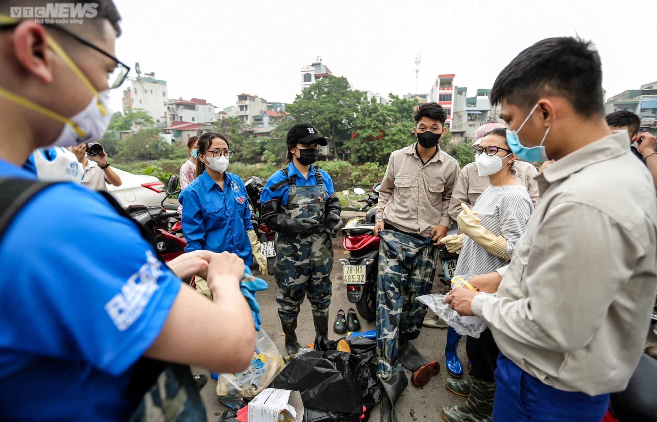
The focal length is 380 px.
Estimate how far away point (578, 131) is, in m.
1.15
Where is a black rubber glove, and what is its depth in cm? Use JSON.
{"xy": [285, 221], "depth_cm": 235.3}
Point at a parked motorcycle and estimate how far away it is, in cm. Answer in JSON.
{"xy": [369, 258], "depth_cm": 273.9}
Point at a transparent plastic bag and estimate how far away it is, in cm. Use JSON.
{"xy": [251, 374], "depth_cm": 203.6}
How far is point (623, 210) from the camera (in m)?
1.00
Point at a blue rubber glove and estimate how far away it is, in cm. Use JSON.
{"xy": [250, 294], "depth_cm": 103.3}
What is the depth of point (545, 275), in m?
1.08
